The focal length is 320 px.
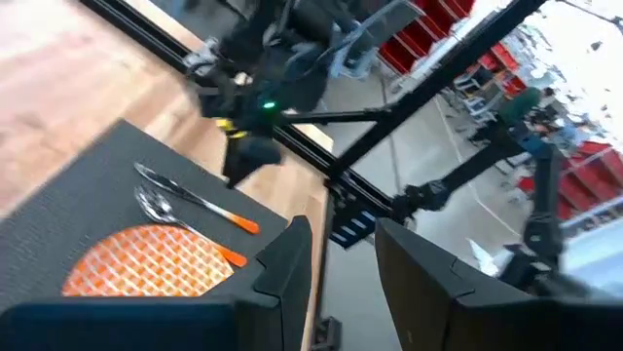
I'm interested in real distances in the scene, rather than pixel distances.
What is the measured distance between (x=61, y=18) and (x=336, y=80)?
312.3cm

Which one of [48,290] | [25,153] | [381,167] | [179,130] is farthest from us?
[381,167]

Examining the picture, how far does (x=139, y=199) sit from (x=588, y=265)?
4161 millimetres

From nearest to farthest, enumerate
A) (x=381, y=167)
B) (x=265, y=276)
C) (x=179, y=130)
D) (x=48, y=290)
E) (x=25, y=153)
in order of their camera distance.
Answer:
(x=265, y=276) < (x=48, y=290) < (x=25, y=153) < (x=179, y=130) < (x=381, y=167)

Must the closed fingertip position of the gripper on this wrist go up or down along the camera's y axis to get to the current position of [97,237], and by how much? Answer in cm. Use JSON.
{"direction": "down", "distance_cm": 5.8}

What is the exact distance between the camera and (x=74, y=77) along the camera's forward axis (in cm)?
52.2

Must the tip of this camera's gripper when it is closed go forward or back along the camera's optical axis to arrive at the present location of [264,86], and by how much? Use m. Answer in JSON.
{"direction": "forward", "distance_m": 0.276}

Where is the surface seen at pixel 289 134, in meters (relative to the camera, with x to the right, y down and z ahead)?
(-0.062, -0.115, 0.818)

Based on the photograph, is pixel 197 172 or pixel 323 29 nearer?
pixel 323 29

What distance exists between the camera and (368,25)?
7.245ft

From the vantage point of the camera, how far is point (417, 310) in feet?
0.24

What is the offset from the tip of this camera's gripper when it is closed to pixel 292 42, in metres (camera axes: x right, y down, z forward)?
(-0.035, -0.180, 0.264)

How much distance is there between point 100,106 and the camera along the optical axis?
1.713 feet

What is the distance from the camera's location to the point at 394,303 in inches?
3.36

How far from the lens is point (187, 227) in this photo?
0.49 metres

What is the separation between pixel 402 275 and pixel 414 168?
363.6 centimetres

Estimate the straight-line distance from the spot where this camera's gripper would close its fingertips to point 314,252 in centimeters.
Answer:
55.6

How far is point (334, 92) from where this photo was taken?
3275 millimetres

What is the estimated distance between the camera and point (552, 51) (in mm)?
4416

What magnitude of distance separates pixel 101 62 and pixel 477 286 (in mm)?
707

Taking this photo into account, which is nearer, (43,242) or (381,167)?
(43,242)

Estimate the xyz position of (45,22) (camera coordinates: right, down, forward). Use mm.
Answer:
(-469, -272, 546)

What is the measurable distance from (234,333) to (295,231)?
0.06 metres

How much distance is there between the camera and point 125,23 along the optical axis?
2.156 feet

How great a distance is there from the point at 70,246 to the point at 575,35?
580.9 cm

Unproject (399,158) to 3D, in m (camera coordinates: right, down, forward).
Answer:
(0.934, -0.216, 3.426)

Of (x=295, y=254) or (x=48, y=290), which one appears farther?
(x=48, y=290)
